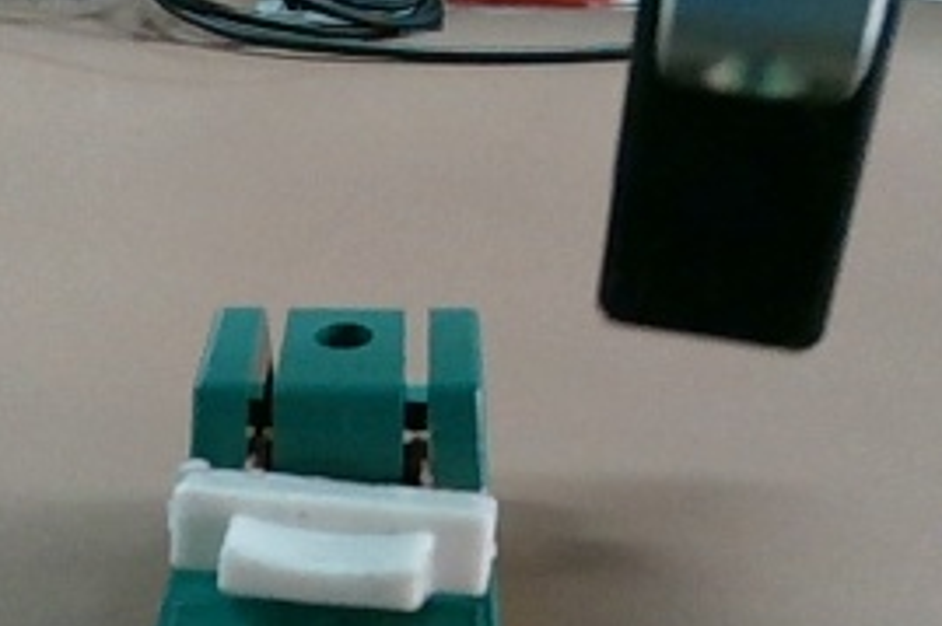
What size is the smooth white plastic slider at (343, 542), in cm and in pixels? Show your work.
Actual size: about 3.7 cm
Opposite edges: (170, 524), (491, 558)
Size in pixels = sqrt((491 - 170)^2 + (558 - 524)^2) = 323 px
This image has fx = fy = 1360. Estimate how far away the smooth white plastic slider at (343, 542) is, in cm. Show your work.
Distance = focal length * actual size / size in pixels = 1360 * 3.7 / 323 = 15.6 cm
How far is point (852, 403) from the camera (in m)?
0.283
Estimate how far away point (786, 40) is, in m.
0.154
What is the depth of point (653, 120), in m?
0.166
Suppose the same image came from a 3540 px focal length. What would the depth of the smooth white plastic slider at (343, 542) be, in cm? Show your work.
Distance = focal length * actual size / size in pixels = 3540 * 3.7 / 323 = 40.6 cm
